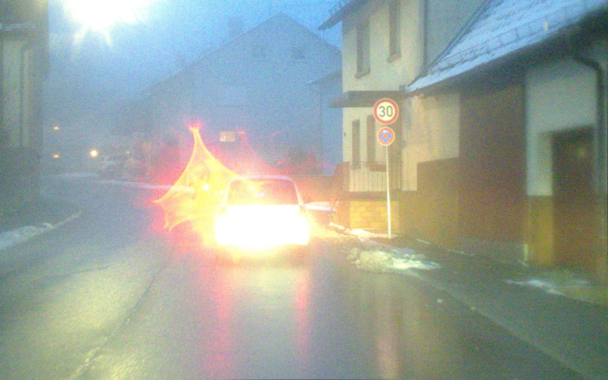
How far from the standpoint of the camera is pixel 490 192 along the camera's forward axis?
783 inches

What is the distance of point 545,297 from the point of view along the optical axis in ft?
44.9

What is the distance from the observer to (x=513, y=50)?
19.0 metres

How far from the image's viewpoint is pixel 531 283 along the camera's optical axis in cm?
1501

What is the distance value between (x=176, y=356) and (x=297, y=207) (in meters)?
8.26

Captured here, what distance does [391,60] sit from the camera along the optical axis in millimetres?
28022

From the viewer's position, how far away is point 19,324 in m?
10.6

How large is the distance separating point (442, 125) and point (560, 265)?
22.3 feet

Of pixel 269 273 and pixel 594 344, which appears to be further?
pixel 269 273

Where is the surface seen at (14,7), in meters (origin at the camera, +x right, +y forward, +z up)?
(-9.19, 34.68, 5.67)

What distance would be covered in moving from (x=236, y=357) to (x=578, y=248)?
30.8 ft

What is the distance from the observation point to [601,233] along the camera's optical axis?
16.1 metres

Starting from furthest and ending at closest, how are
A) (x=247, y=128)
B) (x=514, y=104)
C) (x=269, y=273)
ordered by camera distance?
(x=247, y=128) → (x=514, y=104) → (x=269, y=273)

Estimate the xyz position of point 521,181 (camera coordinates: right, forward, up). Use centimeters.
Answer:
(375, 1858, 8)

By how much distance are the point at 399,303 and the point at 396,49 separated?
6619mm

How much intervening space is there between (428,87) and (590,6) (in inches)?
294

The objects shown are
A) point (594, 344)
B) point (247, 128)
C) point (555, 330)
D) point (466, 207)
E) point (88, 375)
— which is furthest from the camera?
point (247, 128)

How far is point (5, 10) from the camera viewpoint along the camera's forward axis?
34435 millimetres

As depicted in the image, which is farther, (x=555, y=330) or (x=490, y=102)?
(x=490, y=102)

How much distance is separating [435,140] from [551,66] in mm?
7090

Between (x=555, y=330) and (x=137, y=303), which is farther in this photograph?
(x=137, y=303)

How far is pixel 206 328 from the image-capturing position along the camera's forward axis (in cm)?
1054

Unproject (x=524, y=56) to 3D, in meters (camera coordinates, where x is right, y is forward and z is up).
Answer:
(3.53, 17.23, 2.05)
